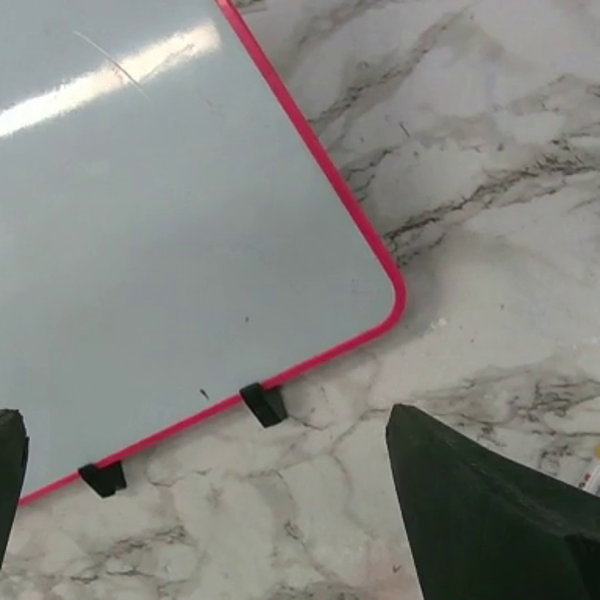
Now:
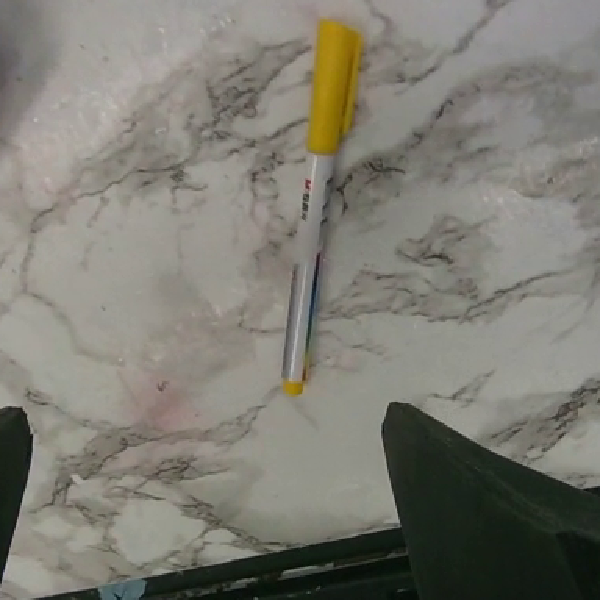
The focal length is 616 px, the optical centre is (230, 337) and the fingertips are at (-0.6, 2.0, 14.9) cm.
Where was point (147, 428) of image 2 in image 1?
[366, 596]
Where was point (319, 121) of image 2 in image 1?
out of view
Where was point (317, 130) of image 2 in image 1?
out of view
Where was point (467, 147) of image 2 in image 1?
out of view
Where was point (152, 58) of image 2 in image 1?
[505, 353]
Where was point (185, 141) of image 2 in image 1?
[504, 410]
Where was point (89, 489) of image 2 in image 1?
out of view
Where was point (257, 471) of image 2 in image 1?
out of view
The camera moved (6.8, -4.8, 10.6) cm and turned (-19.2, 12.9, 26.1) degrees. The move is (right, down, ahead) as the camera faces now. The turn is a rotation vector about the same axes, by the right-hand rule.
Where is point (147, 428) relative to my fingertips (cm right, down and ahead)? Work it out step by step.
Match in image 1: (366, 596)
Lens distortion: small
Corrected for the turn = (366, 596) rotated by (19.2, -12.9, -26.1) degrees = (270, 330)
Disparity in x = 270 - 147 = 123 px
Pixels from centre = 270 - 230 = 40 px
Depth = (focal length · move right - pixels from centre · move ahead) / disparity = (616 · 6.8 - 40 · 10.6) / 123 = (4188.8 - 424) / 123 = 3764.8 / 123 = 30.6 cm
Right of the camera = (x - centre x) · depth / focal length = (147 - 230) · 30.6 / 616 = -4.1 cm
Down from the camera = (y - centre y) · depth / focal length = (428 - 337) · 30.6 / 616 = 4.5 cm
From the fingertips = (right, down, depth) - fingertips = (-4.1, 4.5, 30.6) - (-0.6, 2.0, 14.9) = (-3.5, 2.5, 15.7) cm
Would the fingertips close on that exact spot? no
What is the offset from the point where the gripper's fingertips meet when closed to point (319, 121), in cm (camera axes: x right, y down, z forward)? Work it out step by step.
Match in image 1: out of view, so can't triangulate
Estimated depth ≈ 21.0 cm
Right of the camera = (x - centre x) · depth / focal length = (319 - 230) · 21.0 / 616 = 3.0 cm
Down from the camera = (y - centre y) · depth / focal length = (121 - 337) · 21.0 / 616 = -7.4 cm
From the fingertips = (right, down, depth) - fingertips = (3.0, -7.4, 21.0) - (-0.6, 2.0, 14.9) = (3.6, -9.4, 6.1) cm
Would the fingertips close on that exact spot? no
